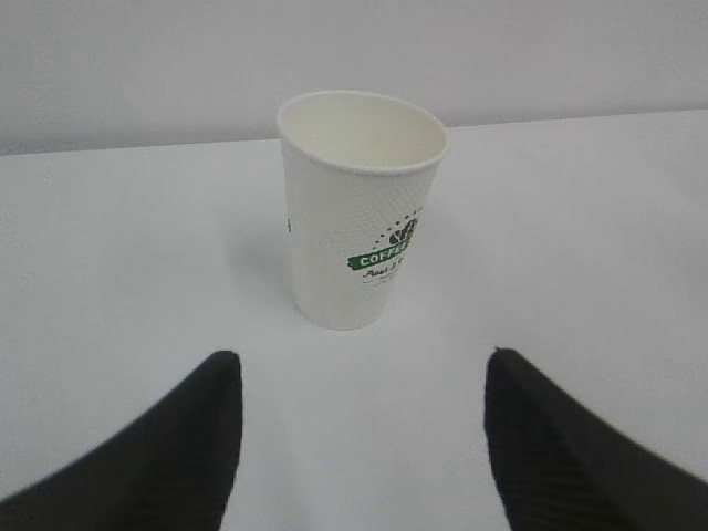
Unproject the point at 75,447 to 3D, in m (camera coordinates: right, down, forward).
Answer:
(-0.122, 0.087, 0.240)

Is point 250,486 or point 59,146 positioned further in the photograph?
point 59,146

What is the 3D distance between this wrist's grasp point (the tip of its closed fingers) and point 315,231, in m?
0.158

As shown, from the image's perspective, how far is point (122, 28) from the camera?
417mm

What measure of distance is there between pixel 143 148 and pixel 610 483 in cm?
45.3

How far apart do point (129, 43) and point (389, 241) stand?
0.289m

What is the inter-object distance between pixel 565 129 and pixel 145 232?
1.478 ft

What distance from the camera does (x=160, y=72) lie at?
0.448 m

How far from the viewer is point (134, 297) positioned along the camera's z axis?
318 millimetres

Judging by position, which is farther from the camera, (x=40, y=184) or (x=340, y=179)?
(x=40, y=184)

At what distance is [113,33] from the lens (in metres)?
0.418

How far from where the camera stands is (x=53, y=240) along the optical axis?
350 millimetres

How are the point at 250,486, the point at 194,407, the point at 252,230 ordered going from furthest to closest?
the point at 252,230, the point at 250,486, the point at 194,407

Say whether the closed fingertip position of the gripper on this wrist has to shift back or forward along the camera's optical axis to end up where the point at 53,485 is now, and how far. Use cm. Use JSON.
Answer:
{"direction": "back", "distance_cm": 5.0}

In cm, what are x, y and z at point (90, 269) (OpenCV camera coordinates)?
(-16.0, 1.3, 33.3)

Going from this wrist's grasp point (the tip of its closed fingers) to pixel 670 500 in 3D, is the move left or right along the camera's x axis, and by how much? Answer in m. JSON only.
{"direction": "right", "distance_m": 0.036}

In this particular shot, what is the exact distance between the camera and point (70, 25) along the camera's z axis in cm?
40.4

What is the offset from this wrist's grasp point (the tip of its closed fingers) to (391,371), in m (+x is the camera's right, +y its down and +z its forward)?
(0.018, 0.036, 0.176)

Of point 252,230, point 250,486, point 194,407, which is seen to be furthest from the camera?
point 252,230

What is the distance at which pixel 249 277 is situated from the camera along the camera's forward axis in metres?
0.345

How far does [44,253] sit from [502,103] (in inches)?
18.21

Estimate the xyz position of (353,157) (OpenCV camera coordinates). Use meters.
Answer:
(0.000, -0.054, 0.323)

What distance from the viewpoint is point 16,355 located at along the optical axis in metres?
0.276

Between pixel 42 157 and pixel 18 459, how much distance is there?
0.271 metres

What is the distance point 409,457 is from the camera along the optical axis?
0.256 m

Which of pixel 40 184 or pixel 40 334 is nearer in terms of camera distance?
pixel 40 334

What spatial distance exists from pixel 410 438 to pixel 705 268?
287 millimetres
